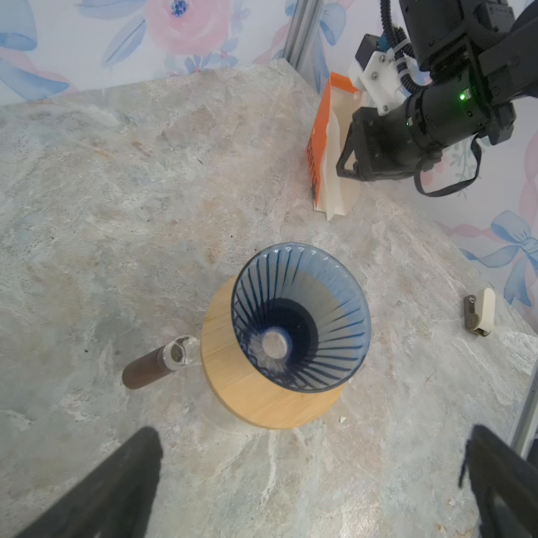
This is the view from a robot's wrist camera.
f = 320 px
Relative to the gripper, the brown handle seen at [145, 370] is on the left.
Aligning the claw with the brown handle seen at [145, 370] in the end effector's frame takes 13 centimetres to the left and 10 centimetres down.
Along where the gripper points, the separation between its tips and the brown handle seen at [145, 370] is 13 centimetres.
